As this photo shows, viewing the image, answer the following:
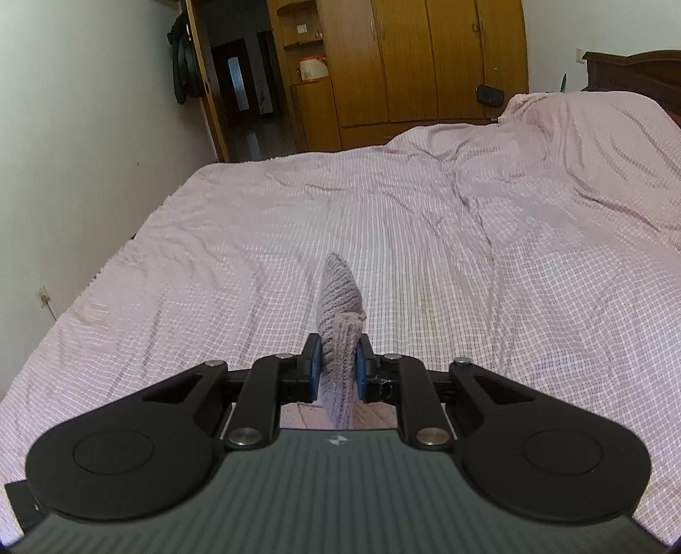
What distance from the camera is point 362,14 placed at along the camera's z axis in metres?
1.812

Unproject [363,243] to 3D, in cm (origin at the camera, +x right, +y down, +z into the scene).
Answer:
(5.1, -6.9, 77.2)

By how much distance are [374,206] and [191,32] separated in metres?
2.523

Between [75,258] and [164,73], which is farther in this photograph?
[164,73]

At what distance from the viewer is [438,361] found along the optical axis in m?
0.471

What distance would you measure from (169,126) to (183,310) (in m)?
2.519

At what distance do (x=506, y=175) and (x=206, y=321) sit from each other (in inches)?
37.32

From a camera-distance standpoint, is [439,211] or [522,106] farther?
[522,106]

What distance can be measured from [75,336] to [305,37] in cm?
289.1

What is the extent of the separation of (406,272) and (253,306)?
1.078 ft

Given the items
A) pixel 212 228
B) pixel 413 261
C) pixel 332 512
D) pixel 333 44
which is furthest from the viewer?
pixel 333 44

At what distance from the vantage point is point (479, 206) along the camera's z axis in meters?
0.800

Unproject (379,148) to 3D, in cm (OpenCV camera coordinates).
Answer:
(16.7, -55.0, 133.1)

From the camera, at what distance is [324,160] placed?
1.321m

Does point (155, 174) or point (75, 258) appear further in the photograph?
point (155, 174)

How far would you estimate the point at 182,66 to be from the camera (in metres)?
2.132

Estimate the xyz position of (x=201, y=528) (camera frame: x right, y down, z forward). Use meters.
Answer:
(-0.023, 0.042, 0.035)

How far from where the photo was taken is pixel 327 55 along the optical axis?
2.057 metres

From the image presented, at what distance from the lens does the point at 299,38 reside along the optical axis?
2352mm

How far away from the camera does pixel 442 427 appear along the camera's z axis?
59mm

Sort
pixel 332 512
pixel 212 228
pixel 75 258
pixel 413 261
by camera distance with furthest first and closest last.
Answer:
pixel 75 258, pixel 212 228, pixel 413 261, pixel 332 512

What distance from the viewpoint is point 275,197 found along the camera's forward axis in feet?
3.576

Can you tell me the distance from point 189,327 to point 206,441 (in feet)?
2.134
